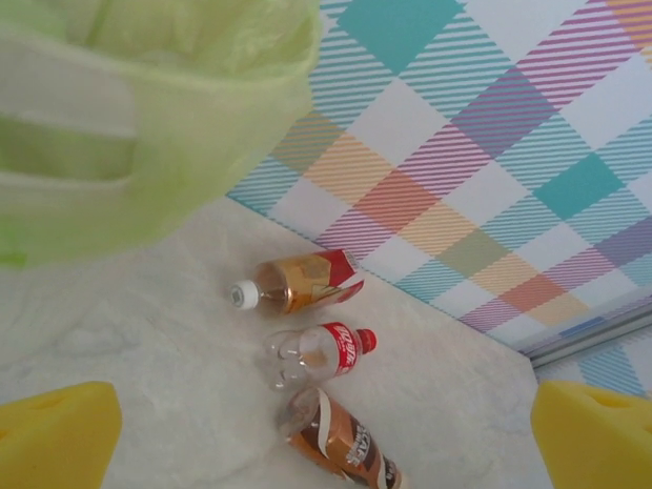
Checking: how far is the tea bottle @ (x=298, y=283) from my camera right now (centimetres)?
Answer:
45.5
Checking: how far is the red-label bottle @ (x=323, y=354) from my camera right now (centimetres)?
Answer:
44.0
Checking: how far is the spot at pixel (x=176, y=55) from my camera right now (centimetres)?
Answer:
30.2
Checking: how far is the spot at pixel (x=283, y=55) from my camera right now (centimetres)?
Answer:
20.4
